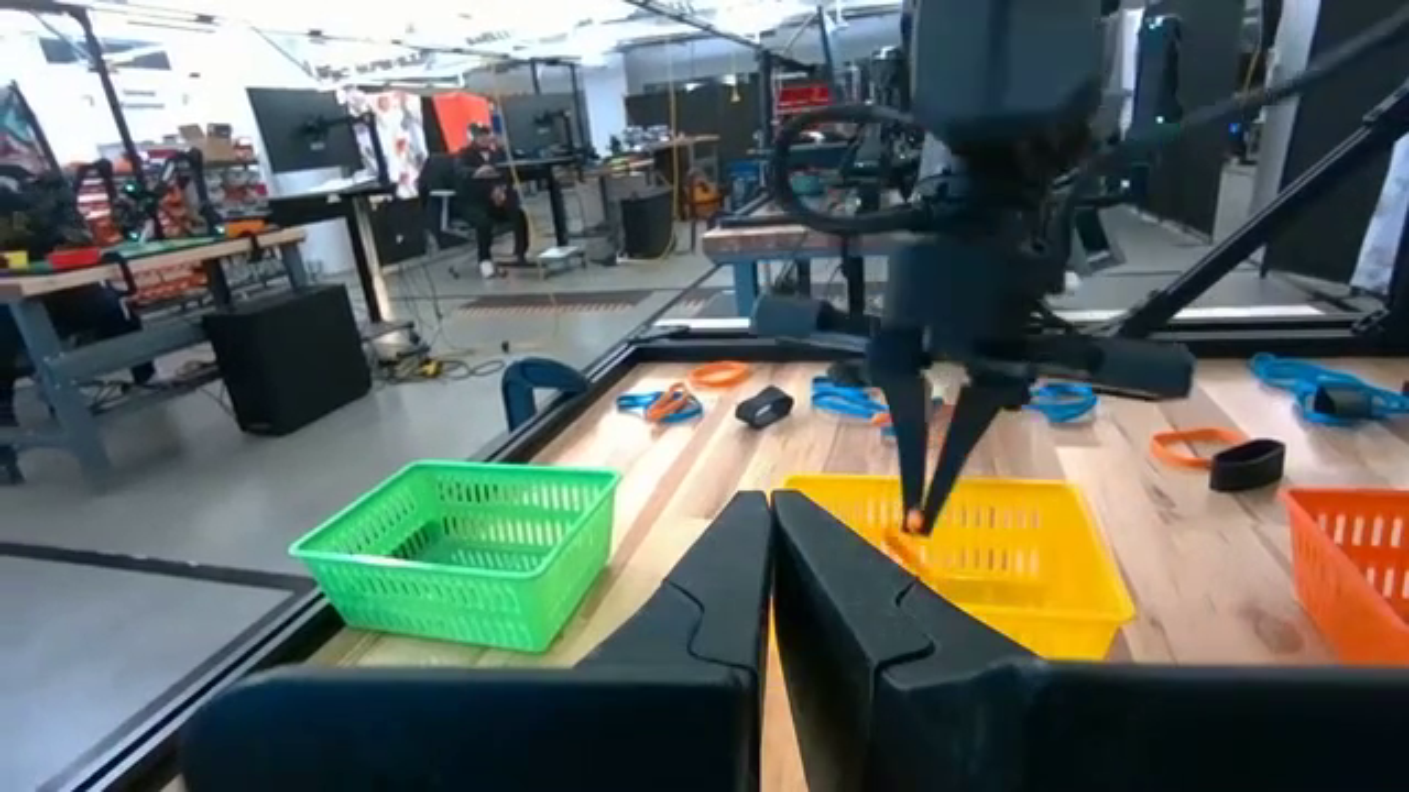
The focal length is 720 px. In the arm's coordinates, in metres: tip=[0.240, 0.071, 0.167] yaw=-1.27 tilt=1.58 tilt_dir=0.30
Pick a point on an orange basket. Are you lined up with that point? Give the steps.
Orange basket: pixel (1348, 520)
Where the gripper would land, going straight down: below the picture
Gap right in the picture: about 0.260 m
Gap up in the picture: about 0.181 m
Picture right, in the arm's axes = (cos(yaw), sin(yaw)) = (cos(-1.27), sin(-1.27)) = (0.296, -0.955)
Picture up, in the arm's axes = (-sin(yaw), cos(yaw)) = (0.955, 0.296)
Move = gap right * picture right + gap up * picture up = 0.260 * (0.296, -0.955) + 0.181 * (0.955, 0.296) = (0.250, -0.195) m
Target = tip + move = (0.240, 0.071) + (0.250, -0.195) = (0.490, -0.124) m
Length of the move = sqrt(0.250^2 + (-0.195)^2) = 0.317 m
Lined up (within 0.02 m)? 0.317 >= 0.02, so no
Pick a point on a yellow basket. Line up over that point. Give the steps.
Yellow basket: pixel (1016, 562)
Where the gripper would land, going straight down: below the picture
Gap right in the picture: about 0.132 m
Gap up in the picture: about 0.228 m
Picture right, in the arm's axes = (cos(yaw), sin(yaw)) = (cos(-1.27), sin(-1.27)) = (0.296, -0.955)
Picture up, in the arm's axes = (-sin(yaw), cos(yaw)) = (0.955, 0.296)
Move = gap right * picture right + gap up * picture up = 0.132 * (0.296, -0.955) + 0.228 * (0.955, 0.296) = (0.257, -0.059) m
Target = tip + move = (0.240, 0.071) + (0.257, -0.059) = (0.497, 0.012) m
Length of the move = sqrt(0.257^2 + (-0.059)^2) = 0.264 m
Lined up already (within 0.02 m)? 0.264 >= 0.02, so no
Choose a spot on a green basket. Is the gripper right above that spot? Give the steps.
Green basket: pixel (463, 586)
Where the gripper would land, going straight down: below the picture
Gap right in the picture: about -0.151 m
Gap up in the picture: about 0.210 m
Picture right, in the arm's axes = (cos(yaw), sin(yaw)) = (cos(-1.27), sin(-1.27)) = (0.296, -0.955)
Picture up, in the arm's axes = (-sin(yaw), cos(yaw)) = (0.955, 0.296)
Move = gap right * picture right + gap up * picture up = -0.151 * (0.296, -0.955) + 0.210 * (0.955, 0.296) = (0.156, 0.206) m
Target = tip + move = (0.240, 0.071) + (0.156, 0.206) = (0.396, 0.277) m
Length of the move = sqrt(0.156^2 + 0.206^2) = 0.258 m
Lined up (within 0.02 m)? 0.258 >= 0.02, so no
